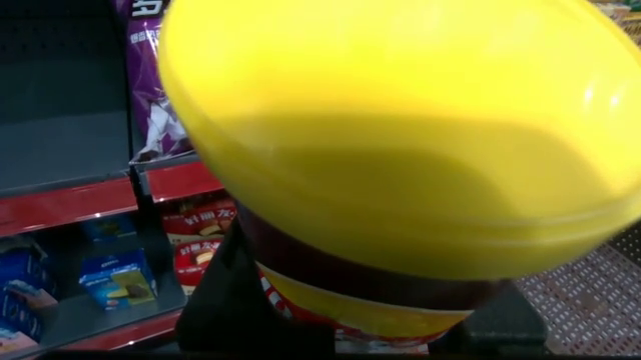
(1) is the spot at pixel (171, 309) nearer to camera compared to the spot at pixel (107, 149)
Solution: no
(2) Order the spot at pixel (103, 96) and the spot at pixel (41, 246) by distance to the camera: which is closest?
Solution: Looks like the spot at pixel (103, 96).
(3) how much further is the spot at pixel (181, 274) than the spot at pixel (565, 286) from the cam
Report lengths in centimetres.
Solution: The gap is 11.0 centimeters.
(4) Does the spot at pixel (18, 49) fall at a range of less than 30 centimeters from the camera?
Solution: no
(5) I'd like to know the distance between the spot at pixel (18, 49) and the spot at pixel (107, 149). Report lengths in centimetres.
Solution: Just about 25.7 centimeters.
